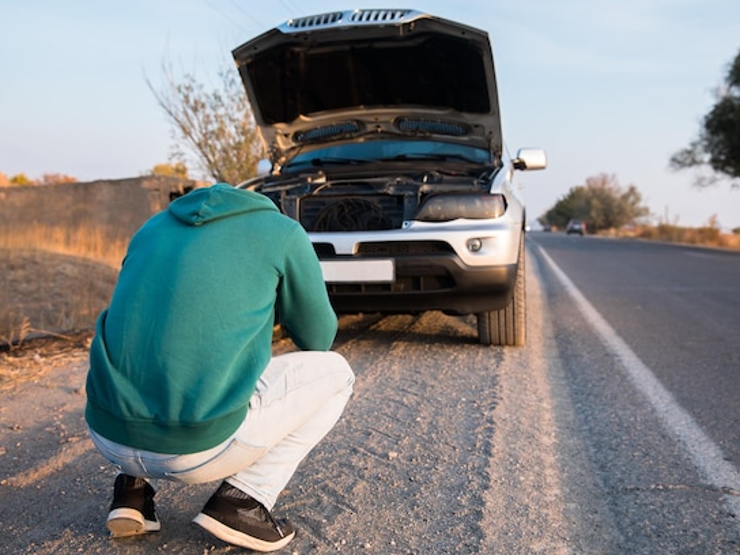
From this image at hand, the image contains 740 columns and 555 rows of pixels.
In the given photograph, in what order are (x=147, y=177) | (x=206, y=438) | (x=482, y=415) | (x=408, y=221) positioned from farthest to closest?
1. (x=147, y=177)
2. (x=408, y=221)
3. (x=482, y=415)
4. (x=206, y=438)

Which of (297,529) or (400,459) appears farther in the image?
(400,459)

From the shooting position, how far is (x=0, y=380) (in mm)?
4349

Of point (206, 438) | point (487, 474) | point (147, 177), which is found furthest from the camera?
point (147, 177)

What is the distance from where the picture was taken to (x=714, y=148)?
100.0 ft

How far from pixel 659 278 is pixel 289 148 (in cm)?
785

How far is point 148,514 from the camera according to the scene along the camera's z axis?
2.18 m

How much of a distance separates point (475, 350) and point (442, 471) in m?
2.45

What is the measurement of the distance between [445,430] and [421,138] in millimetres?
3533

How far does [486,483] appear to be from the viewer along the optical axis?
2.64 metres

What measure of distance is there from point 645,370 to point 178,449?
12.0ft

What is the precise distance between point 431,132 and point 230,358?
4.73 m

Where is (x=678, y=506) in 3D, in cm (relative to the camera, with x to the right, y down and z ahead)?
(110, 82, 246)

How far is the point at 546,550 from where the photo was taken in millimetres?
2139

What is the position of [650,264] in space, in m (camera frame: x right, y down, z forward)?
(6.33, -0.29, 15.52)

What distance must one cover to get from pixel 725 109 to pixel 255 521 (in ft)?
104

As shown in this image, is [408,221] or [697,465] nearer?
[697,465]

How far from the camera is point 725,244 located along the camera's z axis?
3813cm

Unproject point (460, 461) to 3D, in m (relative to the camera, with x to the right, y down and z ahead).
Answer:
(0.38, 0.77, 2.87)

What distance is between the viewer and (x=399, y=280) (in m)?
4.77

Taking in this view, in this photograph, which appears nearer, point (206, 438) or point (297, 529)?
point (206, 438)

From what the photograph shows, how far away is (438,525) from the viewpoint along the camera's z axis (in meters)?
2.29

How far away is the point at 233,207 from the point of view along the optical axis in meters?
1.91
